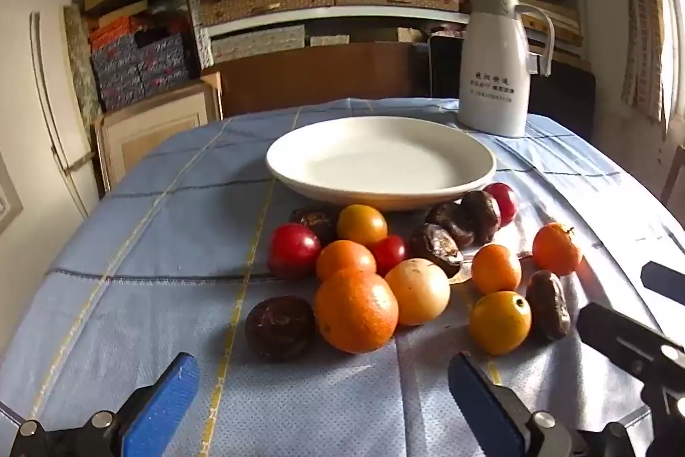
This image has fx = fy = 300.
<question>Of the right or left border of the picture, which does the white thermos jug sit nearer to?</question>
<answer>Right.</answer>
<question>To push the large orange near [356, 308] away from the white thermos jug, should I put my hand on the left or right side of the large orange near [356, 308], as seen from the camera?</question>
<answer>Right.</answer>
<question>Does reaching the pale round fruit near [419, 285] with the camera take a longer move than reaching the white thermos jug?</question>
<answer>No.</answer>
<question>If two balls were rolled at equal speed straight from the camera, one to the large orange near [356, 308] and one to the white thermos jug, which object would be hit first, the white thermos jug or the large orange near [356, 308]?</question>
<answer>The large orange.</answer>
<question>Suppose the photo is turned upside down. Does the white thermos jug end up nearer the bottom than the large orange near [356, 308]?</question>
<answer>Yes.</answer>
